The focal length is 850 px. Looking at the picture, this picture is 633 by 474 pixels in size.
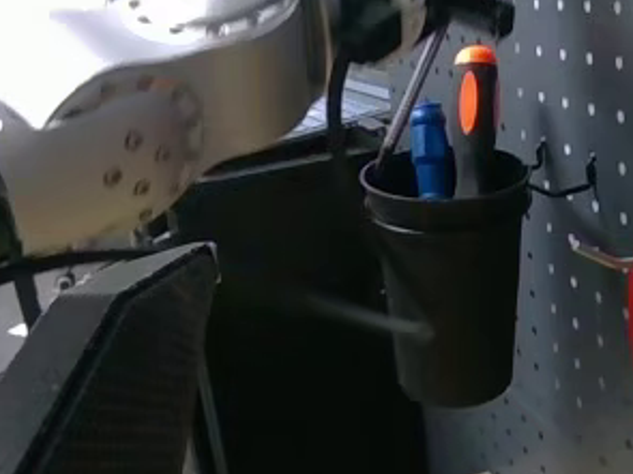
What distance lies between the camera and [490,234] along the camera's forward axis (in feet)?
1.253

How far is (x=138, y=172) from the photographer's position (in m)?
0.255

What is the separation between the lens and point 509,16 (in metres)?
0.354

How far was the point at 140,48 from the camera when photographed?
0.799ft

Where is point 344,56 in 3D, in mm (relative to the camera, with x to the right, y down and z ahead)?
(10, -65, 305)

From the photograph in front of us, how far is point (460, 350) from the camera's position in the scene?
1.312 ft

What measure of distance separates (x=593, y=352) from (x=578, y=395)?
4.0 cm

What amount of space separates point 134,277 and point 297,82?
0.202 metres

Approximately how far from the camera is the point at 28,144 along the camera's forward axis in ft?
0.767

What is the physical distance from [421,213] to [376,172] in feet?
0.175

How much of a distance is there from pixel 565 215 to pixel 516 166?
43mm

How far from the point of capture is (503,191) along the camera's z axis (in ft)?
1.238

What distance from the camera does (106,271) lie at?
0.313 feet

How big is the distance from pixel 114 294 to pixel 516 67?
39.1cm

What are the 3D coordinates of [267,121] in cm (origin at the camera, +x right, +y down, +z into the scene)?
(-1.6, -3.8, 28.1)

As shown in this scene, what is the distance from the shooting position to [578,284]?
430 mm

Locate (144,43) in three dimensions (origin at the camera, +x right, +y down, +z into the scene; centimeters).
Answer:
(-4.8, -5.5, 24.6)

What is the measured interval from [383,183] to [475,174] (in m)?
0.047
